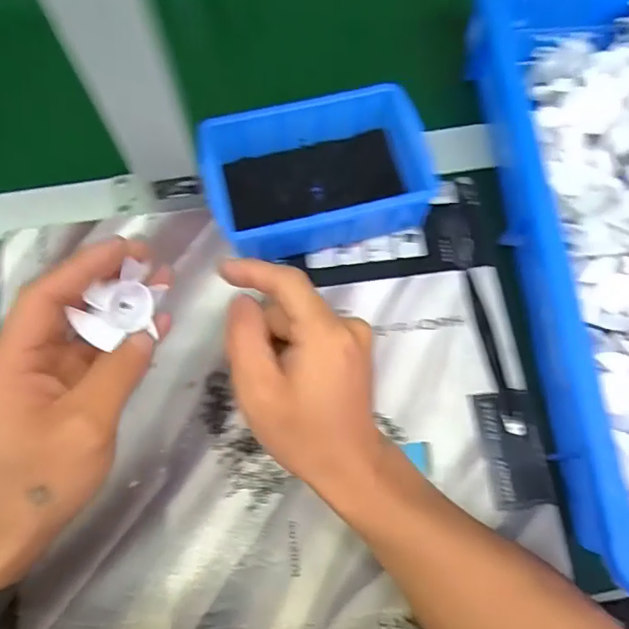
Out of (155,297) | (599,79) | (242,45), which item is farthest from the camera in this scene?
(242,45)

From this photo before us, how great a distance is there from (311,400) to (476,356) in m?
0.16

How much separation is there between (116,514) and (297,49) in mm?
752

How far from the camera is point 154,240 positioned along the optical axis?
0.40 meters

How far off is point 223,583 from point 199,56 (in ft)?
2.40

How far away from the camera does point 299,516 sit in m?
0.33

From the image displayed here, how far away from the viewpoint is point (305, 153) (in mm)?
409

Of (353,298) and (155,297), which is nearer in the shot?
(155,297)

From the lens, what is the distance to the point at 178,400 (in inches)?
13.83

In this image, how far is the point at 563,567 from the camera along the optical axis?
0.31 meters

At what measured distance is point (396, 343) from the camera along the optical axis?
370 mm

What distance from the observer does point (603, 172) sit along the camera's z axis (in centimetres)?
36.7

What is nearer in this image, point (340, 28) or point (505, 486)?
point (505, 486)

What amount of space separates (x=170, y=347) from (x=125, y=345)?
0.10 meters

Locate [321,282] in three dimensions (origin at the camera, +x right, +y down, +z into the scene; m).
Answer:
(0.005, -0.023, 0.379)

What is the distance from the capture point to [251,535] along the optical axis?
0.32m

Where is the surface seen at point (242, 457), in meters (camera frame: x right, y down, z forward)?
(-0.046, 0.091, 0.342)

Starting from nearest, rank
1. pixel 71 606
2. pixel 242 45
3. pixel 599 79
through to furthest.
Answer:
1. pixel 71 606
2. pixel 599 79
3. pixel 242 45

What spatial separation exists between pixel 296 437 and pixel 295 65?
0.75m

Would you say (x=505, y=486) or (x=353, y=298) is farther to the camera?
(x=353, y=298)

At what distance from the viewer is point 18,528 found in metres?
0.23

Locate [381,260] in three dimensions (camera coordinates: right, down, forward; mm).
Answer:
(48, -39, 387)

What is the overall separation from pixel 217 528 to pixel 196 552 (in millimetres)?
18
